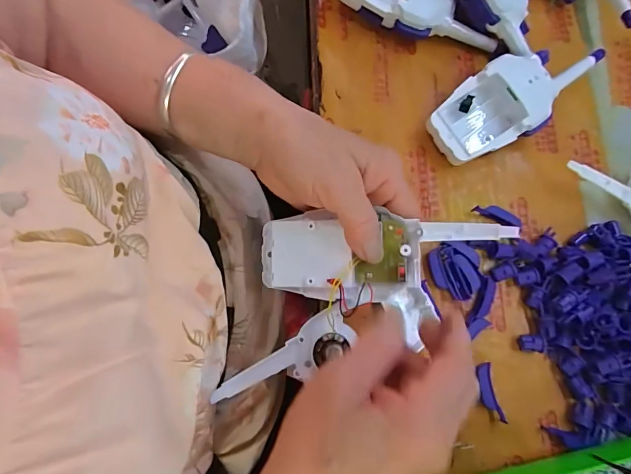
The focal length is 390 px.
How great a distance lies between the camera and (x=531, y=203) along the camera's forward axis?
1.119 ft

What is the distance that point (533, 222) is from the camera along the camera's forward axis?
334 mm

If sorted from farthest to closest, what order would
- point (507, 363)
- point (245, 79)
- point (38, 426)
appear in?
point (507, 363) → point (245, 79) → point (38, 426)

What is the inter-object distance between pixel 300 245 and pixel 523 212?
202 mm

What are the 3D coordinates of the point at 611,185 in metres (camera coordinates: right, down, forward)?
(0.240, -0.042, 0.319)

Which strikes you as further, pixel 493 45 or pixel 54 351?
pixel 493 45

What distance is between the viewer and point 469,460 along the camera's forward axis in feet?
0.947

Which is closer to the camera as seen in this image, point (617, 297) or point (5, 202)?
point (5, 202)

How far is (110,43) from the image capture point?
25.6cm

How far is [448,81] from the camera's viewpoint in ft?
1.175

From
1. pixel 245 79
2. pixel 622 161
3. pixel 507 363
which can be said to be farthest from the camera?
pixel 622 161

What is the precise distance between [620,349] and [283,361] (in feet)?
0.830

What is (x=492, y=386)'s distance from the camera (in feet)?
0.973

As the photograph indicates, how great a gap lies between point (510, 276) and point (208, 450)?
9.95 inches

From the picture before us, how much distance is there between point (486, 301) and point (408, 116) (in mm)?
169

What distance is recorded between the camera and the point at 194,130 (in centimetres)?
26.6

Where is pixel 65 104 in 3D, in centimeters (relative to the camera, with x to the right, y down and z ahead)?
(-11.6, -6.1, 18.2)

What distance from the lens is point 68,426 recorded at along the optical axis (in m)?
0.149

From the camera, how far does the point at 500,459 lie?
0.956 feet

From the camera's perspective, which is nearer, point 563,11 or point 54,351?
point 54,351

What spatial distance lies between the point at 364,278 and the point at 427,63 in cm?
22.0

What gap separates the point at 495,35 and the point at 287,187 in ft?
0.810

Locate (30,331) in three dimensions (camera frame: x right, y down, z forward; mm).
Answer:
(-110, 36, 151)
